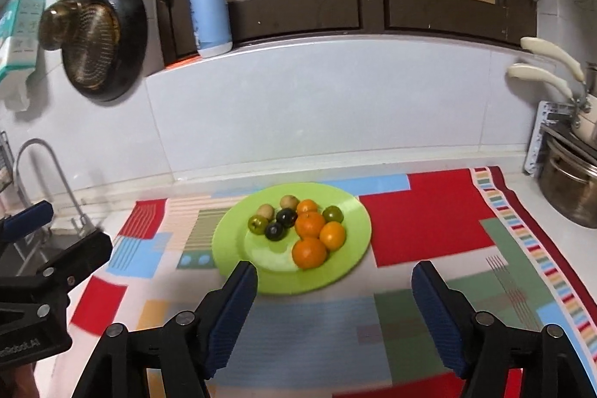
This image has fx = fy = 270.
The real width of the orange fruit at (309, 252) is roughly 4 centimetres.
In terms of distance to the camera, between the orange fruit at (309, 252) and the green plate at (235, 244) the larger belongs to the green plate.
